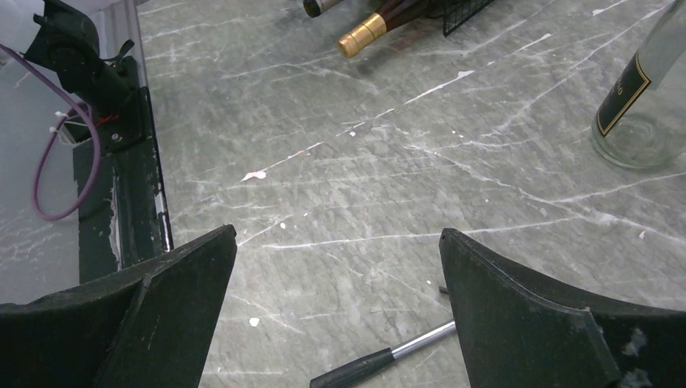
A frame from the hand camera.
Suppose this picture is shown in an ordinary, unmirrored preview. Does the wine bottle at pixel (x=637, y=127) appear on the left or right side of the gold cap at pixel (x=370, y=30)?
Answer: right
Moving straight from the camera at a steady speed, which of the gold cap at pixel (x=370, y=30) or the wine bottle at pixel (x=637, y=127) would be reached sooner?
Answer: the wine bottle
Trimming a strip off just one side edge, which side, left or right, would you crop to cut out the gold cap at pixel (x=370, y=30) but keep the wine bottle at pixel (x=637, y=127)?
Answer: left
